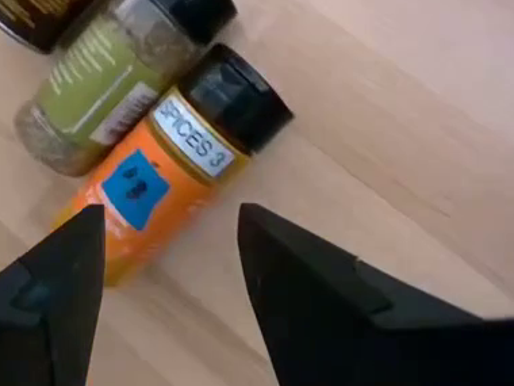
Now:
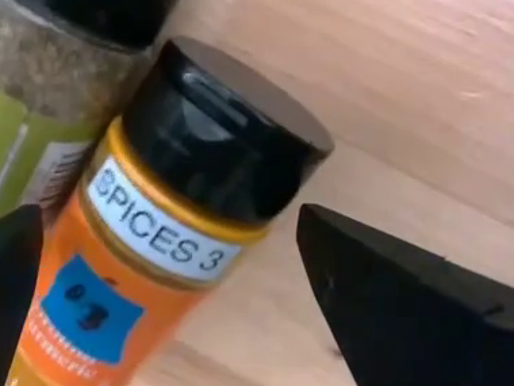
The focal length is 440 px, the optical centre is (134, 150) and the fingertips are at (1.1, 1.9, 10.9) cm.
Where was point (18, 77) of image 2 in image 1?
[136, 40]
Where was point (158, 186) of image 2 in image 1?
[199, 109]
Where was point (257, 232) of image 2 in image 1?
[245, 156]
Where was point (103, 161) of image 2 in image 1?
[166, 98]
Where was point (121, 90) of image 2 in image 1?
[183, 64]
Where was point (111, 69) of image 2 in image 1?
[183, 51]
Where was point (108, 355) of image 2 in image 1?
[138, 222]
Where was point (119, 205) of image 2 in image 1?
[173, 117]
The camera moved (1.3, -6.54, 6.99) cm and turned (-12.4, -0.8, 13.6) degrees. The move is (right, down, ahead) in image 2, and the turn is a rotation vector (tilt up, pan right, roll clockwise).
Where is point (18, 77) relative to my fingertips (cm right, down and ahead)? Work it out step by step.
In image 1: (136, 40)
Lens distortion: small
With the camera's turn undone = (136, 40) rotated by (12.4, 0.8, -13.6) degrees = (103, -66)
Disparity in y = -66 - 77 = -143 px
Pixels from centre = -66 - 150 = -216 px
Depth = (focal length · move down - pixels from centre · move ahead) / disparity = (440 · (-6.54) - (-216) · 6.99) / (-143) = (-2877.6 - (-1509.84)) / (-143) = -1367.76 / (-143) = 9.6 cm
Right of the camera = (x - centre x) · depth / focal length = (18 - 134) · 9.6 / 440 = -2.5 cm
Down from the camera = (y - centre y) · depth / focal length = (77 - 150) · 9.6 / 440 = -1.6 cm
From the fingertips = (right, down, depth) - fingertips = (-2.5, -1.6, 9.6) - (1.1, 1.9, 10.9) = (-3.6, -3.5, -1.3) cm
Between the fingers? no
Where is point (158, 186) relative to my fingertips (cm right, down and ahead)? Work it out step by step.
In image 1: (199, 109)
Lens distortion: small
With the camera's turn undone = (199, 109) rotated by (12.4, 0.8, -13.6) degrees = (185, -6)
Disparity in y = -6 - 186 = -192 px
Pixels from centre = -6 - 150 = -156 px
Depth = (focal length · move down - pixels from centre · move ahead) / disparity = (440 · (-6.54) - (-156) · 6.99) / (-192) = (-2877.6 - (-1090.44)) / (-192) = -1787.16 / (-192) = 9.3 cm
Right of the camera = (x - centre x) · depth / focal length = (158 - 134) · 9.3 / 440 = 0.5 cm
Down from the camera = (y - centre y) · depth / focal length = (186 - 150) · 9.3 / 440 = 0.8 cm
From the fingertips = (right, down, depth) - fingertips = (0.5, 0.8, 9.3) - (1.1, 1.9, 10.9) = (-0.6, -1.1, -1.6) cm
Between the fingers? maybe
